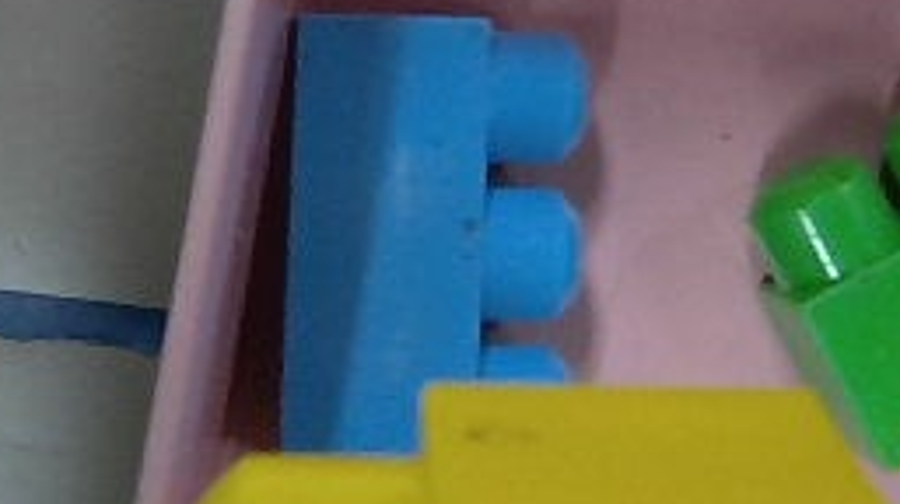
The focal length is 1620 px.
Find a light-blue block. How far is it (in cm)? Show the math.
Position in the image: (414, 250)
Opposite edges: (292, 230), (579, 242)
Size in the image = √((579 − 292)² + (242 − 230)²) = 287 px
Physical size ≈ 5.7 cm
Depth = focal length × physical size / size in the image = 1620 × 5.7 / 287 = 32.2 cm
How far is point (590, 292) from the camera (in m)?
0.349
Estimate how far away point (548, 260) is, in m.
0.321
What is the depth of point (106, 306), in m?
0.348
